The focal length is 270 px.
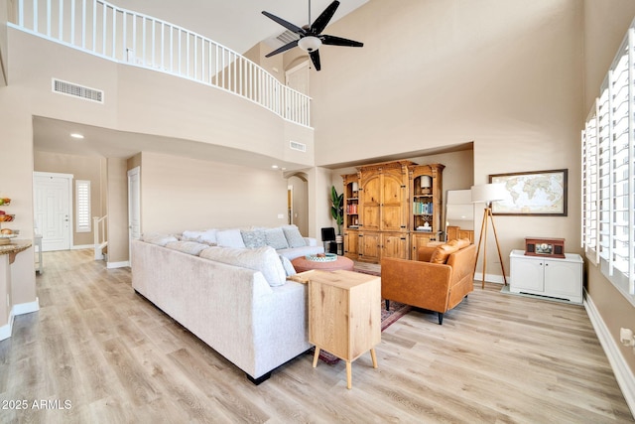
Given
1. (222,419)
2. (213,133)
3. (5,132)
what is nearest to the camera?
(222,419)

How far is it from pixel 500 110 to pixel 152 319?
19.5 feet

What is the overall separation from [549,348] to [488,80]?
4.14 metres

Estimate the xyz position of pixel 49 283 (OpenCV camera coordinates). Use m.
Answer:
(-4.64, 1.23, 4.60)

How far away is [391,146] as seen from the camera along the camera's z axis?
18.7ft

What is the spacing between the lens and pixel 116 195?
6105 millimetres

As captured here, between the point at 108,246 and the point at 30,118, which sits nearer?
the point at 30,118

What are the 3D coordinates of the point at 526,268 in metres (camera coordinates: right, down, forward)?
(3.03, 0.82, 3.87)

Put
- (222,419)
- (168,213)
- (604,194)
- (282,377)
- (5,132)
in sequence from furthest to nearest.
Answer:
(168,213) > (5,132) > (604,194) > (282,377) > (222,419)

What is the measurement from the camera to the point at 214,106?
4.71 meters

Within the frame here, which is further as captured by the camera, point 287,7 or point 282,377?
point 287,7

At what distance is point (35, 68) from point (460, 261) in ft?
18.4

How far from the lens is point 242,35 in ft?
22.7

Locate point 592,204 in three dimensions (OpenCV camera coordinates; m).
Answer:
(3.17, -0.09, 3.07)

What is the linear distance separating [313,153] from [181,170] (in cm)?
319

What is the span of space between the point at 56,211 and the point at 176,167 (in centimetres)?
549

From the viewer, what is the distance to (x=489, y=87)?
178 inches

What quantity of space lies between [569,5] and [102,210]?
12089mm

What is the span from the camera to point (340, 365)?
2.18 m

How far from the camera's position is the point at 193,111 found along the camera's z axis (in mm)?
4453

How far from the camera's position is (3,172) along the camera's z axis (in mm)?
3070

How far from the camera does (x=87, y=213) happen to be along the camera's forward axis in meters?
8.60

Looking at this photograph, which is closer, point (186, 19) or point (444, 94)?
point (444, 94)
